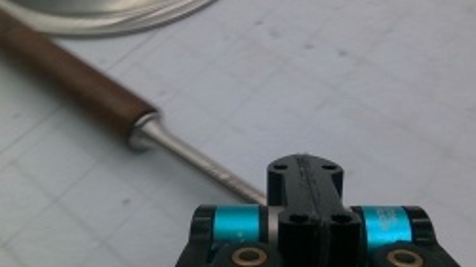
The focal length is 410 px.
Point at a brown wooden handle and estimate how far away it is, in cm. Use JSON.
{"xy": [37, 58], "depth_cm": 15.2}
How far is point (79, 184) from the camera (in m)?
0.14
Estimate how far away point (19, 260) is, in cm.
12.5
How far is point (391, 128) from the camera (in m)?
0.15
